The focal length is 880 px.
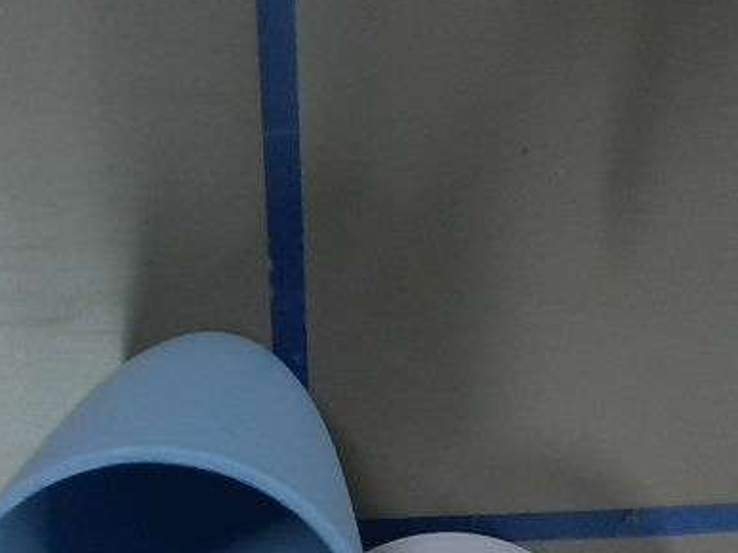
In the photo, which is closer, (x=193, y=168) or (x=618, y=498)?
(x=193, y=168)

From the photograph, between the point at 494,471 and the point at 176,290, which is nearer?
the point at 176,290

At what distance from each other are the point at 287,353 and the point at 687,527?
13.3cm

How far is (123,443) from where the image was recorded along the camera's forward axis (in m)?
0.14

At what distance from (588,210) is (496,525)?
0.10 m

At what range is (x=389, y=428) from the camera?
256 millimetres

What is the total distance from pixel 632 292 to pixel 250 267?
0.347ft

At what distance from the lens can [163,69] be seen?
227mm

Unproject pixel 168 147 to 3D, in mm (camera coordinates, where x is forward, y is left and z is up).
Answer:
(232, 53, 34)

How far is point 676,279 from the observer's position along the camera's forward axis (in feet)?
0.83

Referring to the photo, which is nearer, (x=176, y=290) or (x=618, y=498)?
(x=176, y=290)

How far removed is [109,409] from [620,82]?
154 mm

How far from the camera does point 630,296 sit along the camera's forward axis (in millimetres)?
253

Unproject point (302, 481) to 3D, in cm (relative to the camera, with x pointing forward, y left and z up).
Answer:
(15.2, 1.2, -3.6)

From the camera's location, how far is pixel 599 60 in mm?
236

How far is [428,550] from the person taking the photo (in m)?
0.23

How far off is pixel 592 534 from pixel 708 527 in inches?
1.38

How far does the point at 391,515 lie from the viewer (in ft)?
0.86

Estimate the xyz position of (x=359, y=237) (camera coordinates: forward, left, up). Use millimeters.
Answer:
(242, 3, 11)

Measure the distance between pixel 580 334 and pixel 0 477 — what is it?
17.3cm

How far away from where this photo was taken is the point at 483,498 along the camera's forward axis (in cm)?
26.5
